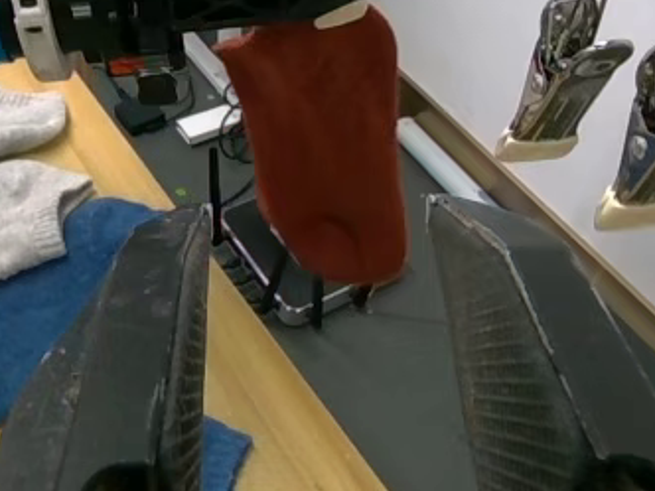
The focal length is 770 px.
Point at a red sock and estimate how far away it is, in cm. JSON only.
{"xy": [318, 89], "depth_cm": 32.5}
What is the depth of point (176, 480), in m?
0.065
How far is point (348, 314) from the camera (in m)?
1.164
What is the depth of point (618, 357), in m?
0.066
